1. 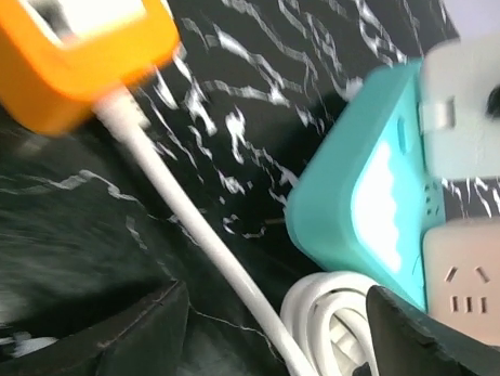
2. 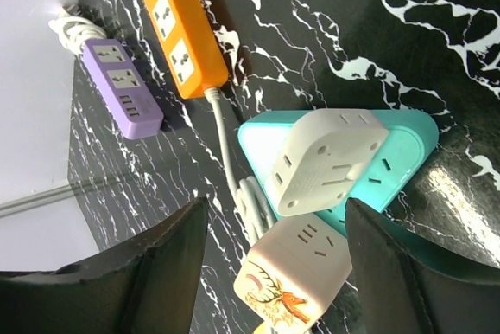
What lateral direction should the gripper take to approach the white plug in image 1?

Right

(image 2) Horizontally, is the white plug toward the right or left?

Right

